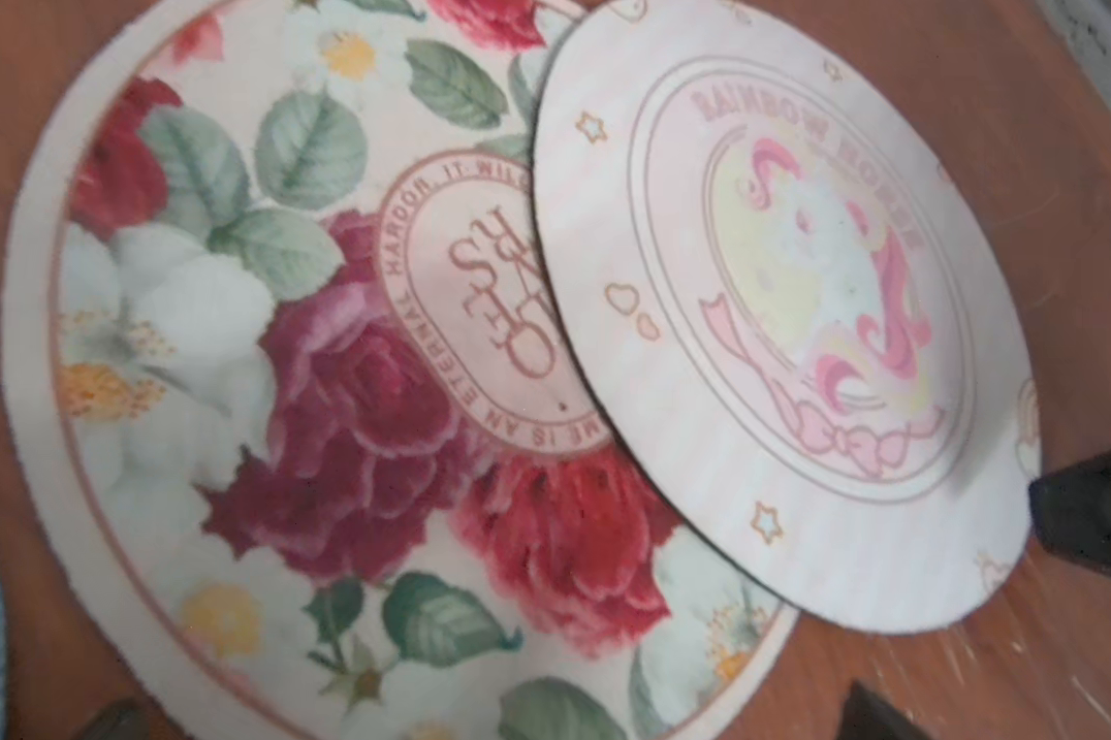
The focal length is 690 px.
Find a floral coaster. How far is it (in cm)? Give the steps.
Position in the image: (380, 564)
Opposite edges: (44, 522), (562, 339)
Span in pixels = √((562 − 44)² + (522 − 339)²) = 549 px
Real span ≈ 9.8 cm
Depth = focal length × real span ÷ span in pixels = 690 × 9.8 ÷ 549 = 12.3 cm
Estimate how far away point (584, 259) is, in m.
0.163
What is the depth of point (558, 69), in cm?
18.1
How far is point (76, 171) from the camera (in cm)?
12.3
